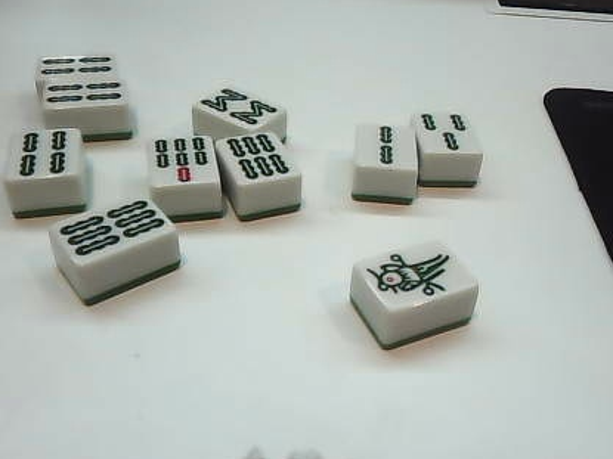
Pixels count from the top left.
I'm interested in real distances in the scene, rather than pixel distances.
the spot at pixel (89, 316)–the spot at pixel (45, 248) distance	5 centimetres
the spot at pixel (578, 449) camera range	24 centimetres
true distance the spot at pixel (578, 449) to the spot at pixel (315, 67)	31 centimetres
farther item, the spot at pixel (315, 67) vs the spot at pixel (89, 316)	the spot at pixel (315, 67)
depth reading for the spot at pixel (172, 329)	27 centimetres
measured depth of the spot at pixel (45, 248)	31 centimetres
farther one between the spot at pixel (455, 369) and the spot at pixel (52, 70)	the spot at pixel (52, 70)
